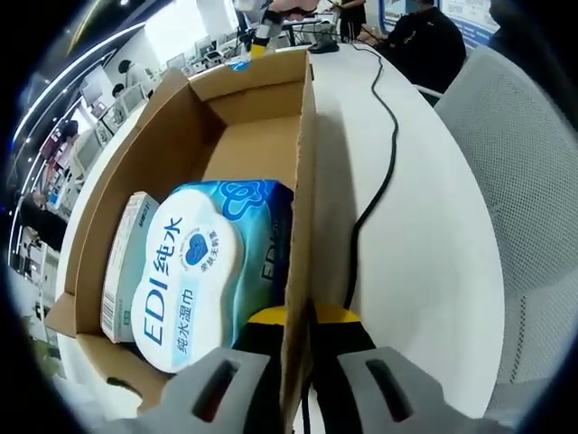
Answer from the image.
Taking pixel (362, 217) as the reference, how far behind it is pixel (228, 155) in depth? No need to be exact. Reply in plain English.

That's about 6 cm.

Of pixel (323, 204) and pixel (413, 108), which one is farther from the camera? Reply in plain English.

Pixel (413, 108) is farther.

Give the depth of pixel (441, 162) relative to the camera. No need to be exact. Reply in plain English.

16 cm, roughly.

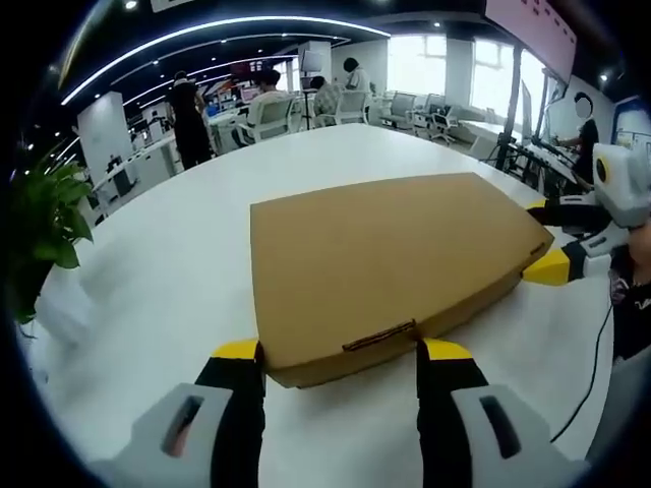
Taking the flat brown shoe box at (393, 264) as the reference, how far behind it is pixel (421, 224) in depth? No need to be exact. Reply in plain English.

That's about 3 cm.

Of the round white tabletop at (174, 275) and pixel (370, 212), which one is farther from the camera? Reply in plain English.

The round white tabletop at (174, 275) is farther.

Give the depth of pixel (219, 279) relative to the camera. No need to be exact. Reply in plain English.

24 cm, roughly.

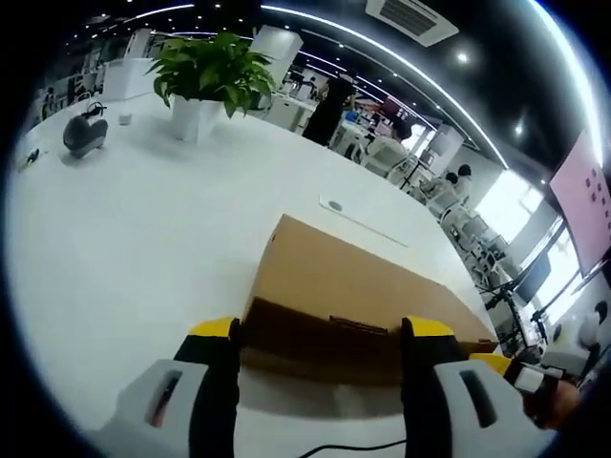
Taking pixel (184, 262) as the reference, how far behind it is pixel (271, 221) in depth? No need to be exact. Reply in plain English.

That's about 14 cm.

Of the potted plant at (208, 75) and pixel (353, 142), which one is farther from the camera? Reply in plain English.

Pixel (353, 142) is farther.

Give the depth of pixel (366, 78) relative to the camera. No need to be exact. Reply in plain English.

484 cm, roughly.

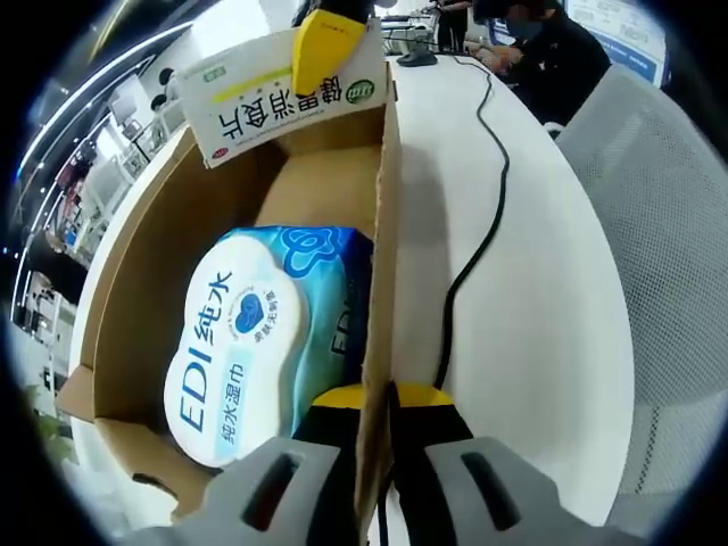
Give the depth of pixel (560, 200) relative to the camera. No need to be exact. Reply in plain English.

16 cm, roughly.

